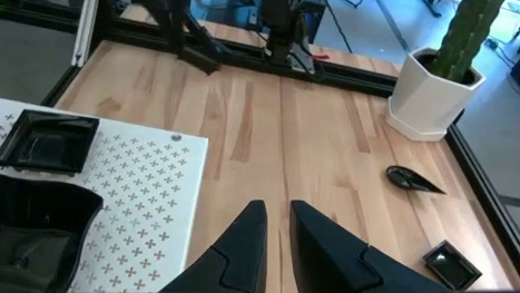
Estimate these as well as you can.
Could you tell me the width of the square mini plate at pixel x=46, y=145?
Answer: 0.063 metres
